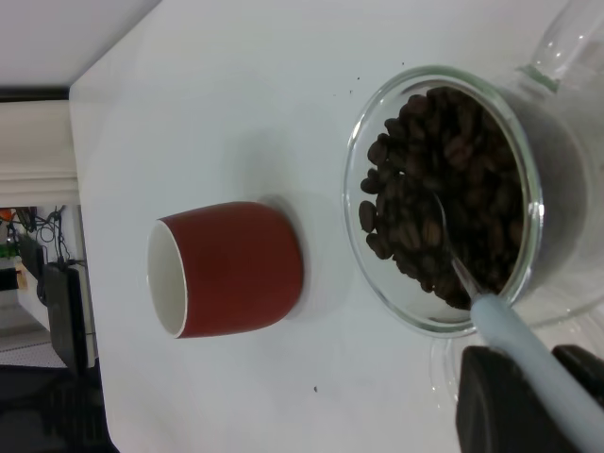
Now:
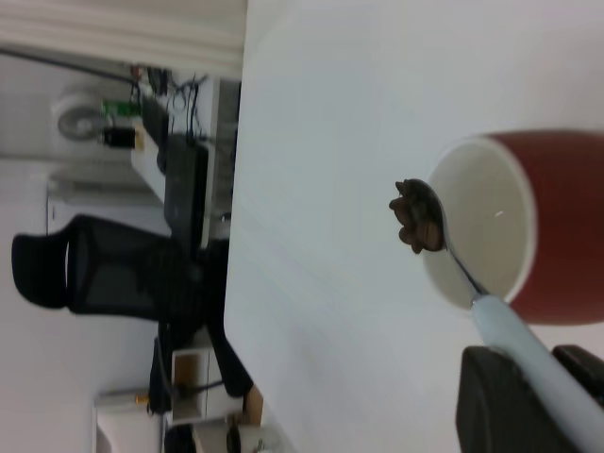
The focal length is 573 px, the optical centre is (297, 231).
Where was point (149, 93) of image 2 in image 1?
[23, 231]
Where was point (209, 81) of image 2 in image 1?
[68, 209]
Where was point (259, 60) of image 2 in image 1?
[87, 185]
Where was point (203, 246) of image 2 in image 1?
[91, 365]
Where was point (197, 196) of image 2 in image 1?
[75, 317]
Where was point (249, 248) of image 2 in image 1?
[112, 348]
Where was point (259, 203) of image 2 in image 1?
[110, 305]
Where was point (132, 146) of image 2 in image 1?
[17, 287]
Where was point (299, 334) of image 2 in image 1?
[156, 409]
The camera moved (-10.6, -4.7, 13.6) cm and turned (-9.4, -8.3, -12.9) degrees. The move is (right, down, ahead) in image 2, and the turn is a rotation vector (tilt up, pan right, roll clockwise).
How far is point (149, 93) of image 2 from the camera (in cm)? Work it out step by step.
In image 1: (23, 231)
Lens distortion: small
Without the rotation = (23, 231) rotated by (9.4, 8.3, 12.9) degrees = (131, 89)
Disparity in x = 131 - 149 = -18 px
Pixels from centre = 131 - 297 = -166 px
Depth = (focal length * move right - pixels from centre * move ahead) / disparity = (573 * (-10.6) - (-166) * 13.6) / (-18) = (-6073.8 - (-2257.6)) / (-18) = -3816.2 / (-18) = 212.0 cm
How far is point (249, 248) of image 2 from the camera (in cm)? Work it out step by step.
In image 1: (112, 348)
Lens distortion: small
Without the rotation = (112, 348) rotated by (9.4, 8.3, 12.9) degrees = (192, 218)
Disparity in x = 192 - 249 = -57 px
Pixels from centre = 192 - 297 = -105 px
Depth = (focal length * move right - pixels from centre * move ahead) / disparity = (573 * (-10.6) - (-105) * 13.6) / (-57) = (-6073.8 - (-1428)) / (-57) = -4645.8 / (-57) = 81.5 cm
